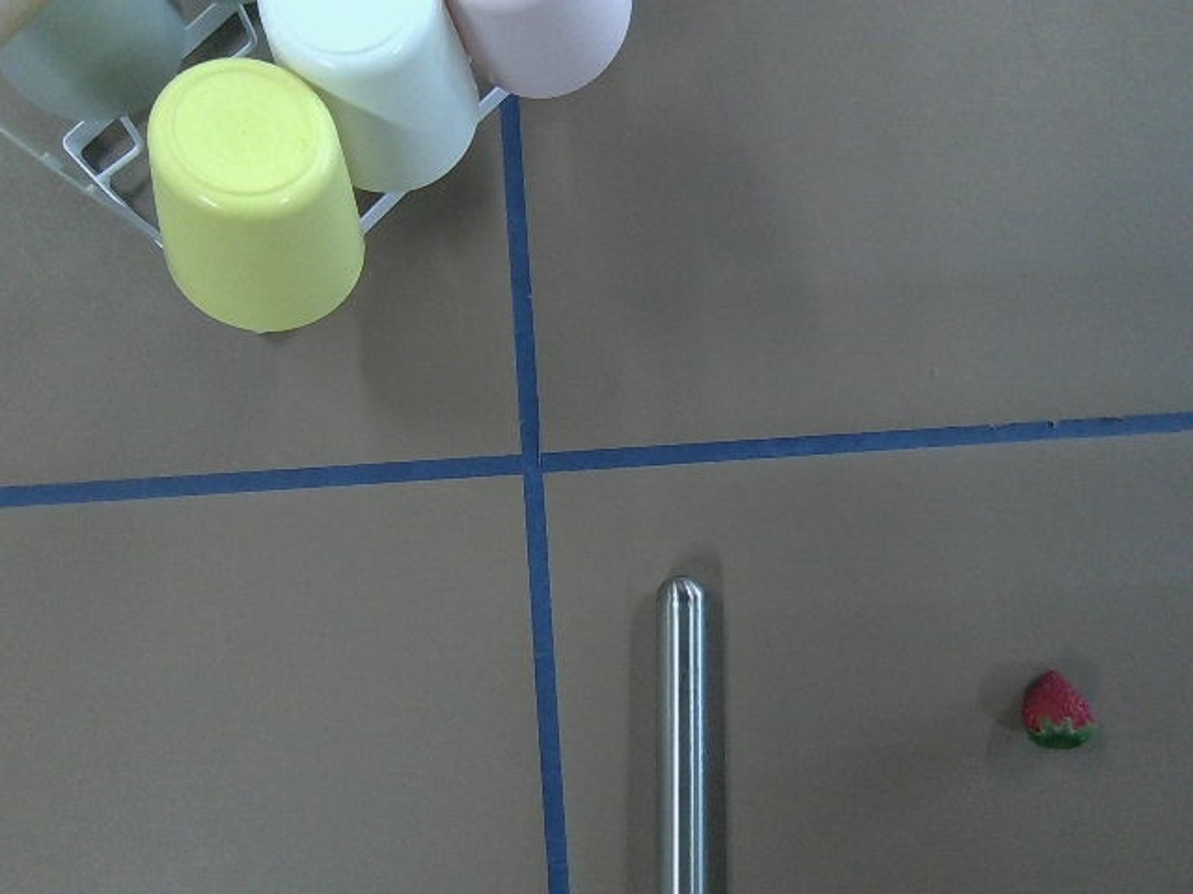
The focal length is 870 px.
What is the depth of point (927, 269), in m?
0.44
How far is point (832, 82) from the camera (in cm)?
44.7
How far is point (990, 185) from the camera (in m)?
0.45
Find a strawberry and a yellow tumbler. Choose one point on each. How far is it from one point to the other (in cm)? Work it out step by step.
Strawberry: at (1057, 717), depth ≈ 40.6 cm
Yellow tumbler: at (263, 243), depth ≈ 28.9 cm
Difference in the image plane ≈ 38.0 cm
Depth difference = 40.6 - 28.9 = 11.7 cm
Distance = √(difference in the image plane² + depth difference²) = √(38.0² + 11.7²) = 39.8 cm
